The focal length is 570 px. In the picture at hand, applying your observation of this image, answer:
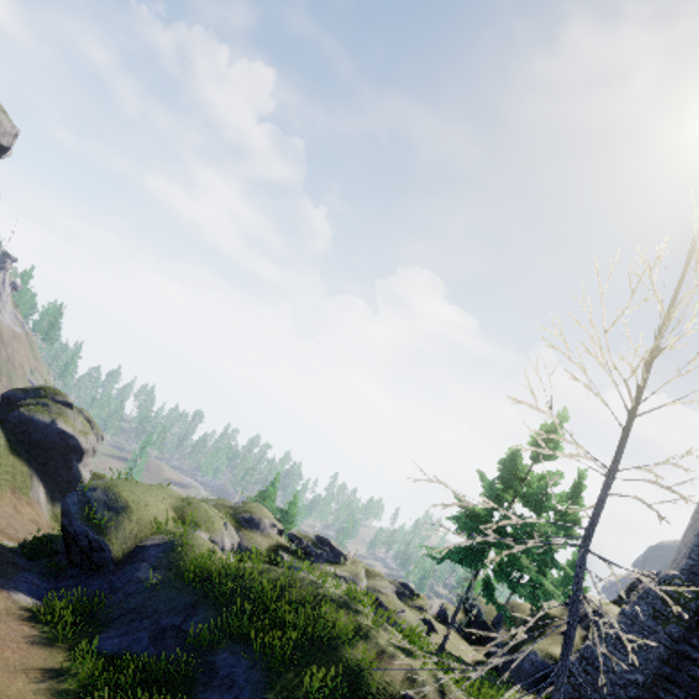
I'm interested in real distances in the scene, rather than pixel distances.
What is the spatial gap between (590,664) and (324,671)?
64.0ft

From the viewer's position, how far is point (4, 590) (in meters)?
13.6

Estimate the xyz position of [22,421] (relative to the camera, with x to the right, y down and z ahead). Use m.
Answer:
(-17.99, 4.09, 30.53)

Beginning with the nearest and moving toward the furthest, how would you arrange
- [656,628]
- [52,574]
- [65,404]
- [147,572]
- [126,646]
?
[126,646], [147,572], [52,574], [656,628], [65,404]

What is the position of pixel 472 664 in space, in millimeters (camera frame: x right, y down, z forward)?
(6200, 15988, 27192)

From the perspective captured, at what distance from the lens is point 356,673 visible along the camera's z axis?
10785mm

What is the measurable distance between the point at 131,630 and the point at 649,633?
73.3 feet

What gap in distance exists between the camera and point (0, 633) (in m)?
11.0

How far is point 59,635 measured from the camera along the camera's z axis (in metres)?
11.6

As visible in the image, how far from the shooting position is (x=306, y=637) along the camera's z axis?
11.8 m

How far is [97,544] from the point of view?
15961mm

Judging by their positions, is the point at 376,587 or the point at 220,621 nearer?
the point at 220,621

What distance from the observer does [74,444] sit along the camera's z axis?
107 ft

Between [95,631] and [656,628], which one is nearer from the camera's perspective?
[95,631]

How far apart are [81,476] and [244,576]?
23152 millimetres

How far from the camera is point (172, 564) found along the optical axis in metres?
15.0

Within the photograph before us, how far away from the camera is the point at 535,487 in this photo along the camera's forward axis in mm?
25459

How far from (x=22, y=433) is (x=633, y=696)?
32.7 m

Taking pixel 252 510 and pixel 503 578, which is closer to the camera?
pixel 503 578

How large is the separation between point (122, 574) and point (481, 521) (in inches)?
628

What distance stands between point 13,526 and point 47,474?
34.0 feet

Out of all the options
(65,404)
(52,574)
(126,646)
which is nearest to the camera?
(126,646)

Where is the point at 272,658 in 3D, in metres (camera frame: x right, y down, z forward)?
(-1.57, 6.30, 10.80)
